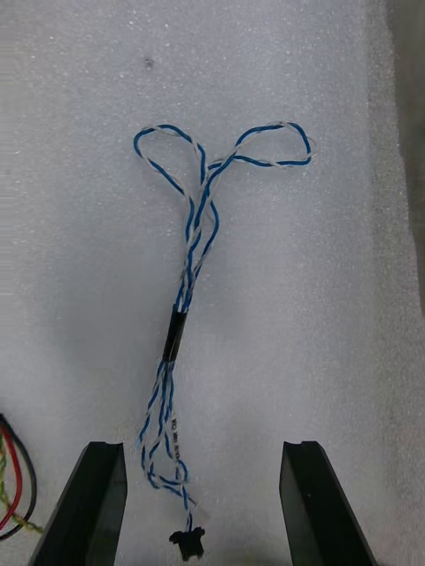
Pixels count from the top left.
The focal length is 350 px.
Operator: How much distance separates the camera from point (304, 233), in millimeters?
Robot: About 123 millimeters from the camera.
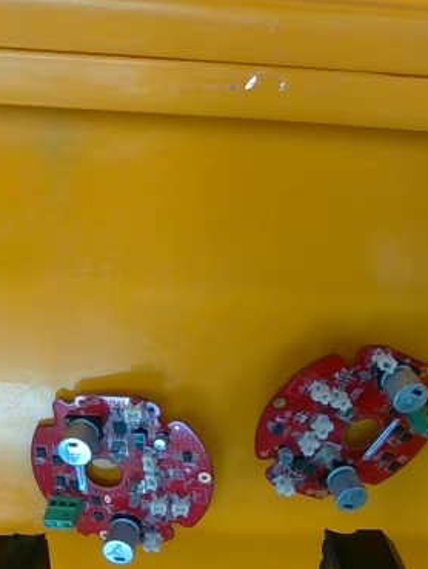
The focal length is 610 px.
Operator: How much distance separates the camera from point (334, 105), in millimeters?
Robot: About 175 millimeters from the camera.
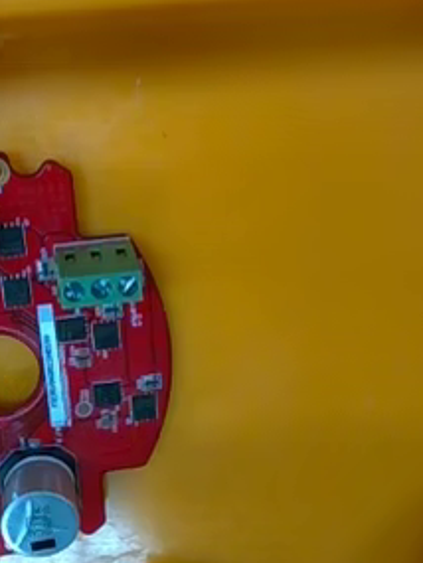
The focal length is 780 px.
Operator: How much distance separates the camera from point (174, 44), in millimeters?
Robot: About 144 millimeters from the camera.
